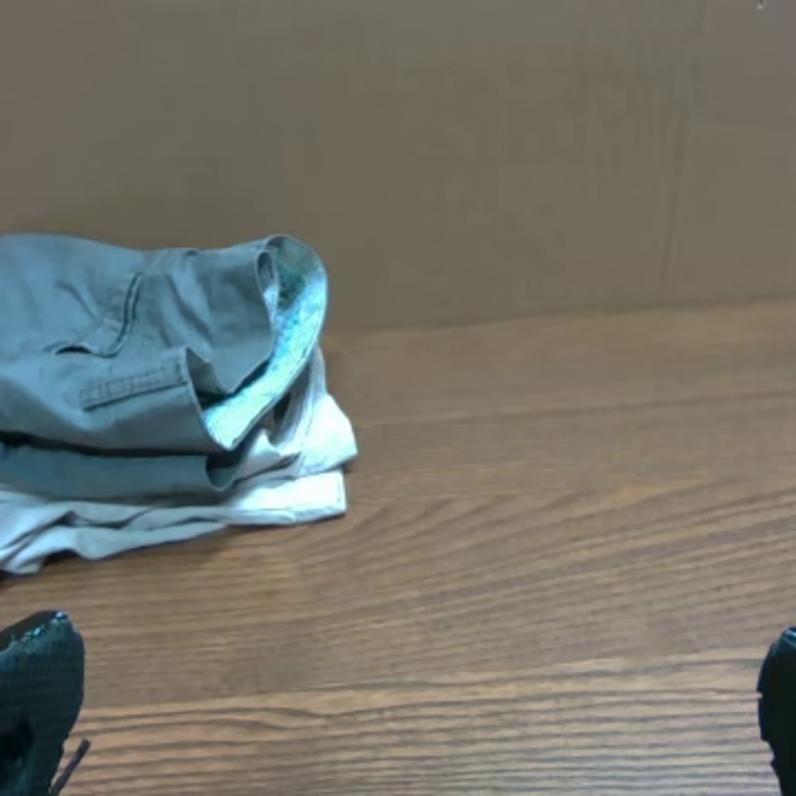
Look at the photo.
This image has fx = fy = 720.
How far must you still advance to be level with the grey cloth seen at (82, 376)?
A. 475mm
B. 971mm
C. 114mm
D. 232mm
D.
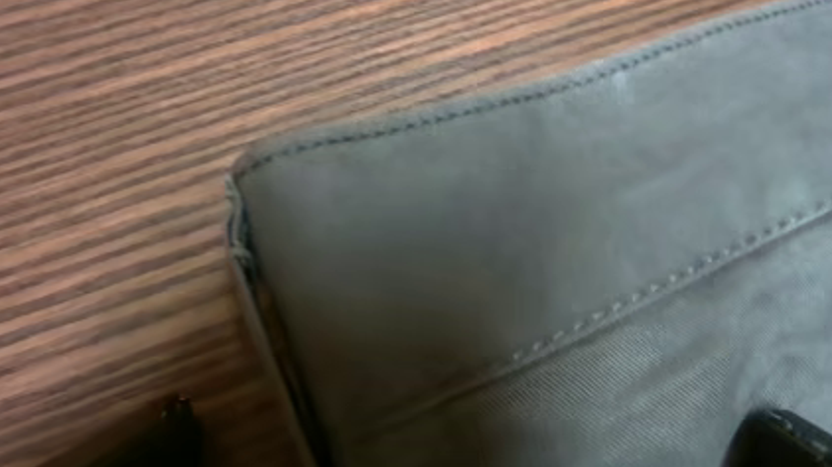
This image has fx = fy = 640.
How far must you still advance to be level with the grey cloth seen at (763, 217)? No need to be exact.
23mm
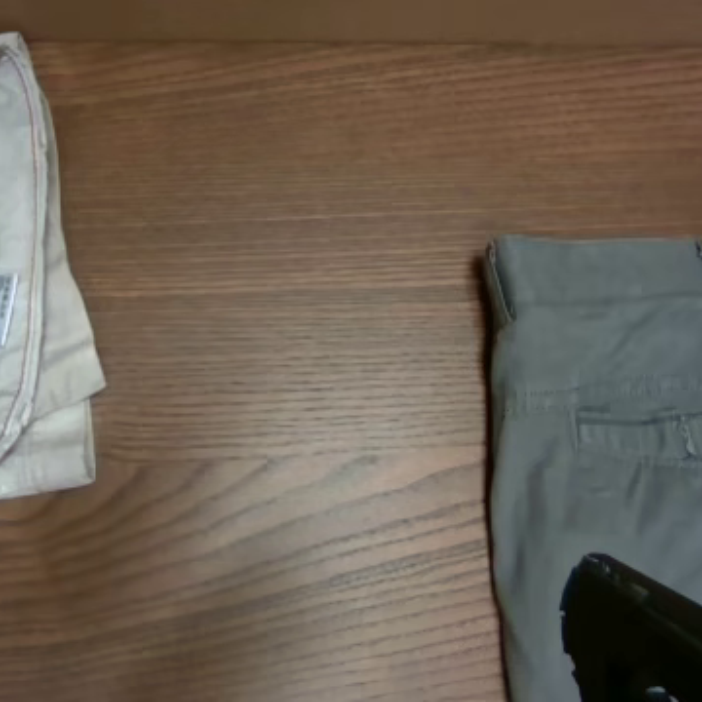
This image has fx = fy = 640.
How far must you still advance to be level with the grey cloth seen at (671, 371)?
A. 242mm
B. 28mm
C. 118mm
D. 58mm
A.
